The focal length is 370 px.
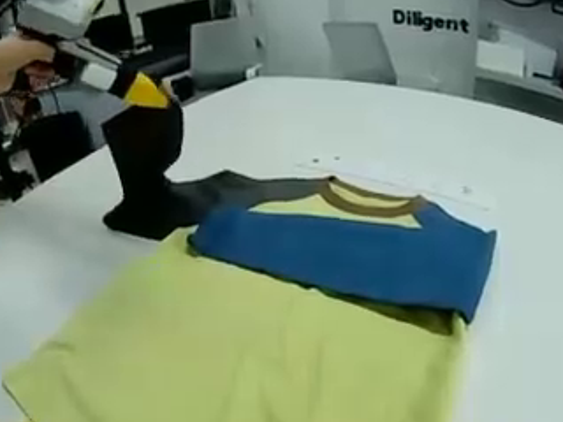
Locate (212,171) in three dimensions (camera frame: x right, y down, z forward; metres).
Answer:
(-0.106, -0.063, 0.568)

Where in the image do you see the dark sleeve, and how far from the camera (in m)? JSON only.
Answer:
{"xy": [148, 171], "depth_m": 0.402}

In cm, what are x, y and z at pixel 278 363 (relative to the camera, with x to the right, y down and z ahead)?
(-0.1, 11.3, 26.0)

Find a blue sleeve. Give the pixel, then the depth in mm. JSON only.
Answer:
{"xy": [342, 259], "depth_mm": 354}

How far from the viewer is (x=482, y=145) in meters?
0.62

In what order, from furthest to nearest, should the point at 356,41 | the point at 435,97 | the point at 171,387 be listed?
the point at 356,41 > the point at 435,97 > the point at 171,387

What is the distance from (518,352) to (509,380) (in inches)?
1.26

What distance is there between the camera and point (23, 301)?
1.108 feet

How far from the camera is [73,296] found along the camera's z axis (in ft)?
1.12

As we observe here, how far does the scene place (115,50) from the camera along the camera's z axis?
2.65m

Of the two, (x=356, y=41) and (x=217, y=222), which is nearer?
(x=217, y=222)

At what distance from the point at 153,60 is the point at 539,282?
8.312 ft

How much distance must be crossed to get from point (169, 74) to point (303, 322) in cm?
231.6

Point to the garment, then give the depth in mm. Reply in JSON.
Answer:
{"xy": [263, 408], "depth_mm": 226}

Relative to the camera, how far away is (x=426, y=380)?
0.23 meters

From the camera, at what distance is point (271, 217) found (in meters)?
0.43

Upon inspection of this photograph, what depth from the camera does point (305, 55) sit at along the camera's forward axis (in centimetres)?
245.3

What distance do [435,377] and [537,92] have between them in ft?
7.43

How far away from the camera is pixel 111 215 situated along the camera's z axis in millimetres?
467

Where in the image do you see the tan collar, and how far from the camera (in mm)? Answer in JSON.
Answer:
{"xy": [368, 199], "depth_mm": 457}

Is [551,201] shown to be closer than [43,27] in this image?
No
